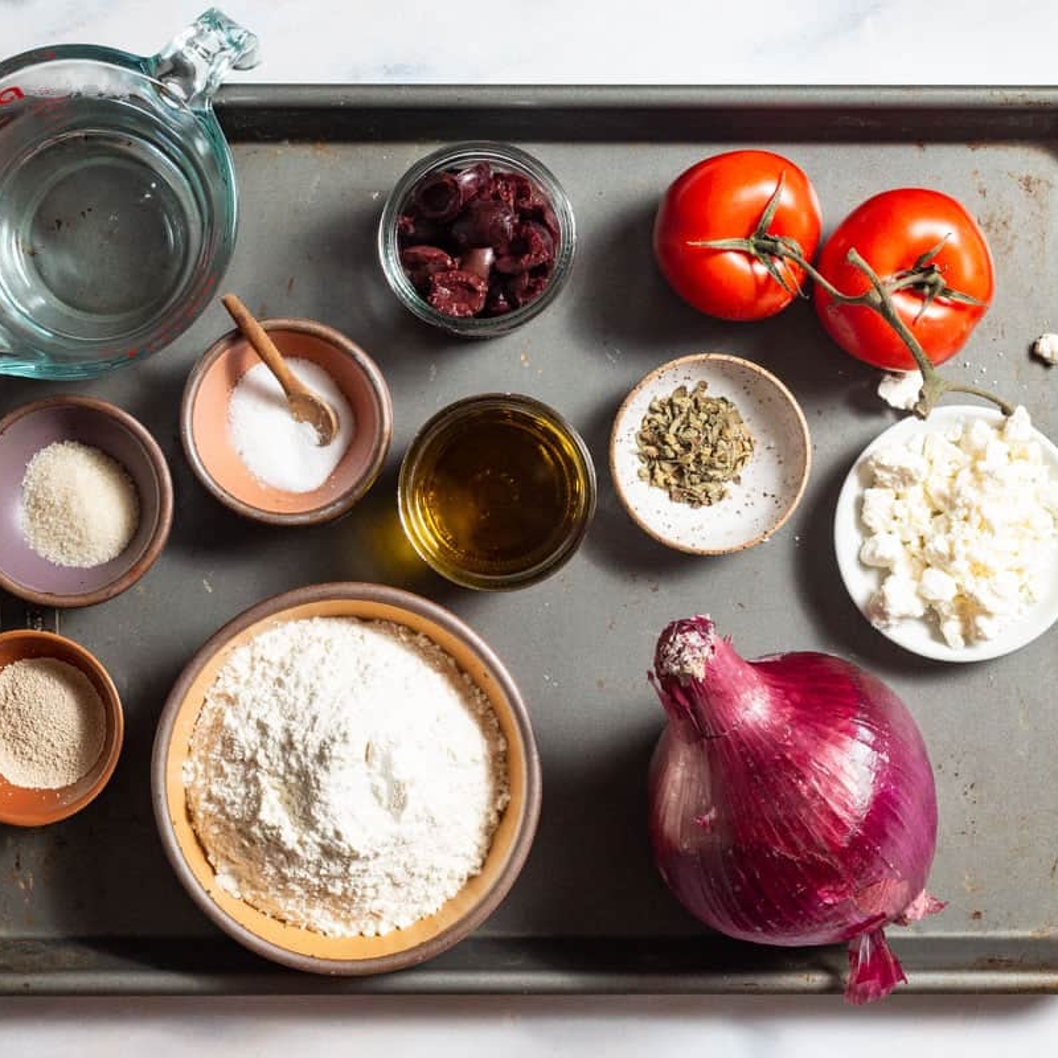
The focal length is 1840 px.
### Tell me how far into the scene the crumbled feta cheese seen at (960, 525) sits, measured from the camera. A rough figure will do.
Measured from the camera, the crumbled feta cheese seen at (960, 525) is 0.65m away.

### For this image, determine the depth of the red onion. A rough figure will do.
In this image, the depth of the red onion is roughly 0.60m.

### What depth does the camera see the metal baking tray at? A rough figure will do.
The distance from the camera to the metal baking tray is 0.67m.

